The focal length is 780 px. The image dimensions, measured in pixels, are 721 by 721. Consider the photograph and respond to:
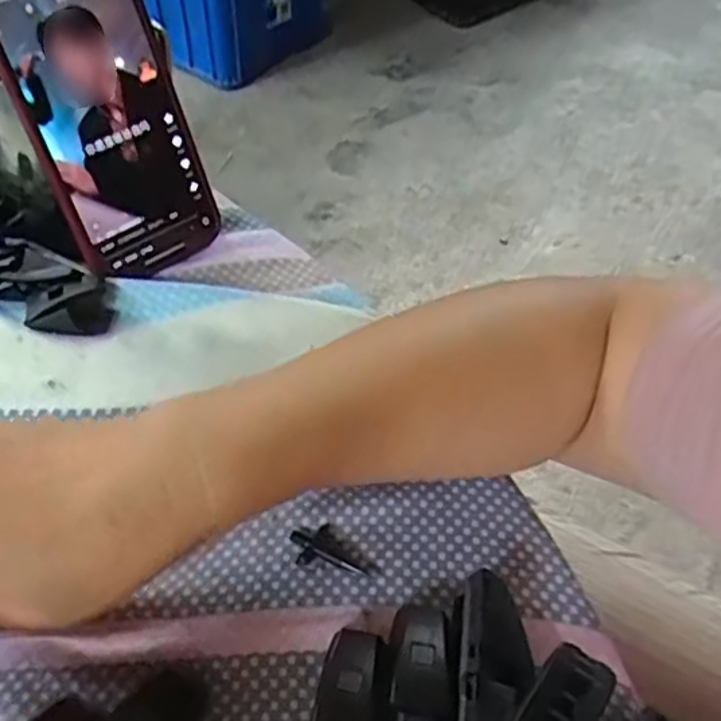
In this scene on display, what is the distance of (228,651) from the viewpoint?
0.268 metres

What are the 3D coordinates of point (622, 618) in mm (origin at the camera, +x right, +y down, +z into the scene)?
(134, 134, 404)

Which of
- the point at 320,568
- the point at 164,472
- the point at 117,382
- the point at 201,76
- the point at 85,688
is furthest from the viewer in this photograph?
the point at 201,76

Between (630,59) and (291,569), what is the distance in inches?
90.84

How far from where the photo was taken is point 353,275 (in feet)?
5.480

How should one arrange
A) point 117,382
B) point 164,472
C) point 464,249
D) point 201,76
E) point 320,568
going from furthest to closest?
1. point 201,76
2. point 464,249
3. point 117,382
4. point 320,568
5. point 164,472

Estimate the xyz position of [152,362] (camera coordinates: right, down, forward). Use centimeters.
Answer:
(-9.9, 0.1, 36.3)

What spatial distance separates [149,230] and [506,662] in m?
0.275

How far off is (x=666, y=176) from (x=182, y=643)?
1913mm

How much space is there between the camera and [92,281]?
0.380m

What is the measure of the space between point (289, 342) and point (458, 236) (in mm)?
1415

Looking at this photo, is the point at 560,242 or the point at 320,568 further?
the point at 560,242

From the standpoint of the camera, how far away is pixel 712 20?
2.474 meters

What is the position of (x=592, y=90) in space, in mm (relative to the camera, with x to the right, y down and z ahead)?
(600, -697, 2199)

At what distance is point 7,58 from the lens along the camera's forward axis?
0.354 m

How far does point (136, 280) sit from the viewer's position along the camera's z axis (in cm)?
38.7

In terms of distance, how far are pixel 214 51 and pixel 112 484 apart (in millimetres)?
2182

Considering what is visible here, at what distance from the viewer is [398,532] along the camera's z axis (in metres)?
0.308

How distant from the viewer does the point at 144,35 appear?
0.389 m

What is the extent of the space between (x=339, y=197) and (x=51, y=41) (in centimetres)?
154.2

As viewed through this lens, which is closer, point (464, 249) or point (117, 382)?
point (117, 382)

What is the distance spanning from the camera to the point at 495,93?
2.185 metres
